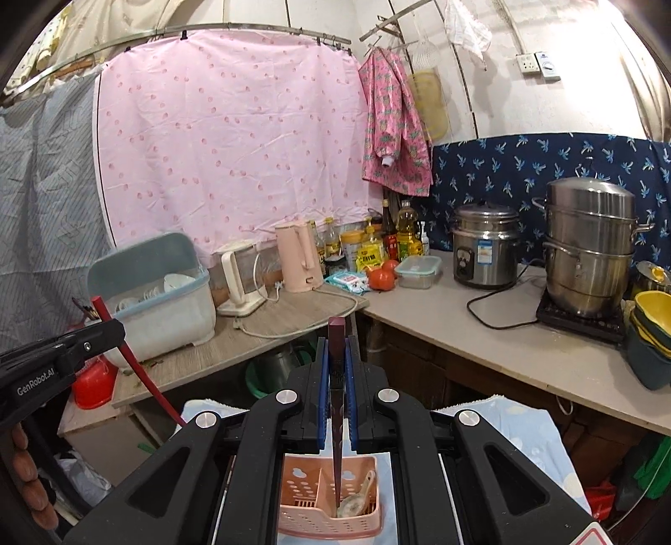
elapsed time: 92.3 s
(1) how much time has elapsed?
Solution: 92.3 s
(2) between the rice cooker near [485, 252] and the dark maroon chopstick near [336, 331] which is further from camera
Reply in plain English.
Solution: The more distant is the rice cooker.
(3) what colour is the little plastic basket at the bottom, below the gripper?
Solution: light pink or peach
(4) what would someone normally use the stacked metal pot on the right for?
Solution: it's normally used for steaming food.
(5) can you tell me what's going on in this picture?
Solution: a black gripper holds a dark stick upright over a small plastic basket in a home kitchen, with pots, bottles and other kitchenware on the counters behind it.
